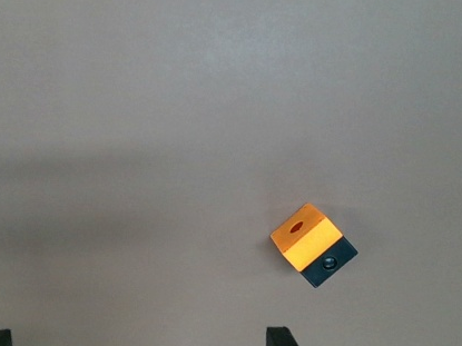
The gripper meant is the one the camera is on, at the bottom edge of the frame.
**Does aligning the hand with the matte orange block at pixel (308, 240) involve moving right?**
yes

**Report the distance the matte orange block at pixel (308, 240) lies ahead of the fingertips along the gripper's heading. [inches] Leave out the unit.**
14.2

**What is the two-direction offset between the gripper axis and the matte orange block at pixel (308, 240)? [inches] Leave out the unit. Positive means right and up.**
7.4, -2.3

